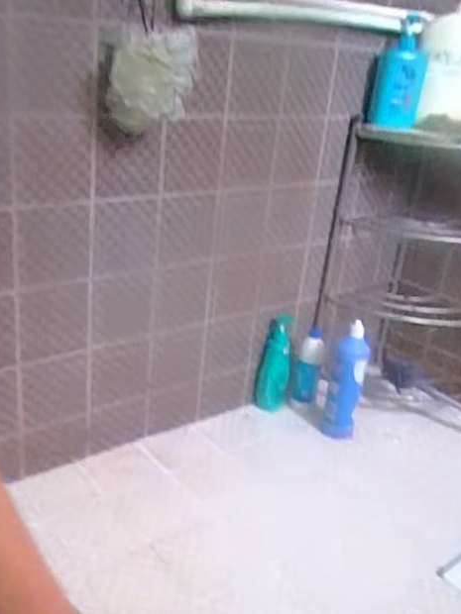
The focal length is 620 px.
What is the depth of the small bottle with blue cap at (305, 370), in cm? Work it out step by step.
Edge pixels: (315, 326), (298, 405)
Real size ≈ 20.4 cm
Size in the image = √((315 − 298)² + (405 − 326)²) = 81 px
Depth = focal length × real size / size in the image = 620 × 20.4 / 81 = 156.1 cm
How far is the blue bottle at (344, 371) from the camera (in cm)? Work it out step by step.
Edge pixels: (359, 319), (333, 438)
Real size ≈ 28.5 cm
Size in the image = √((359 − 333)² + (438 − 319)²) = 122 px
Depth = focal length × real size / size in the image = 620 × 28.5 / 122 = 144.8 cm
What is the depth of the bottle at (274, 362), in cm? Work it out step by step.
Edge pixels: (283, 314), (267, 411)
Real size ≈ 24.8 cm
Size in the image = √((283 − 267)² + (411 − 314)²) = 98 px
Depth = focal length × real size / size in the image = 620 × 24.8 / 98 = 156.9 cm
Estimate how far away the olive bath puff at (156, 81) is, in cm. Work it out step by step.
Edge pixels: (135, 28), (135, 135)
Real size ≈ 17.9 cm
Size in the image = 135 − 28 = 107 px
Depth = focal length × real size / size in the image = 620 × 17.9 / 107 = 103.7 cm
